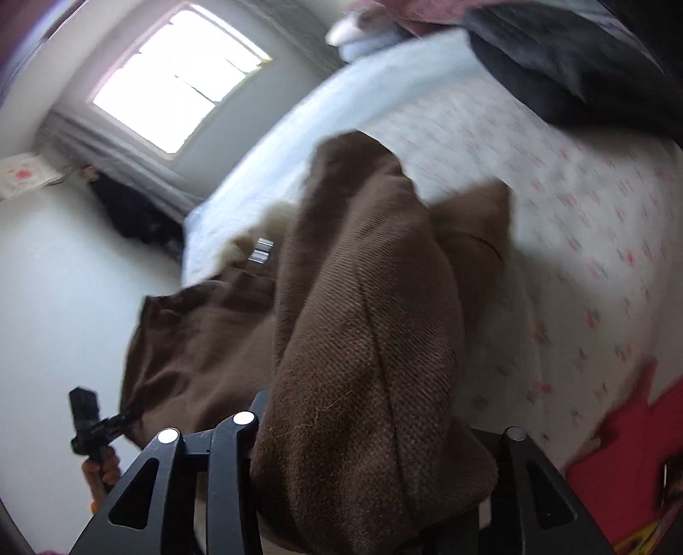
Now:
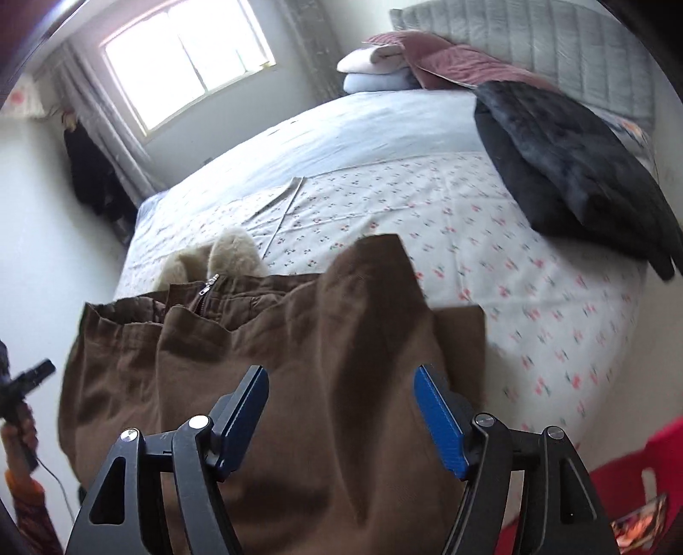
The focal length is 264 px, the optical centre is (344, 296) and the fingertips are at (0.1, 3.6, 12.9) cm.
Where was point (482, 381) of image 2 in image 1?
[535, 270]
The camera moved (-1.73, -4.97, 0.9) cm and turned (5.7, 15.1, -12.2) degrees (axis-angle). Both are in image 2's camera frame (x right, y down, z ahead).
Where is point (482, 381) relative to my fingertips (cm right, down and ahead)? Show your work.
Same point in image 1: (535, 270)
Lens distortion: too large to triangulate
Depth ≈ 18.7 cm
Right of the camera ≈ 11.3 cm
Down from the camera ≈ 7.0 cm
Offset = (right, down, depth) - fingertips = (11.3, 7.0, 18.7) - (0.1, 3.6, 12.9) = (11.2, 3.4, 5.8) cm
Would closing now pinch that exact spot? no
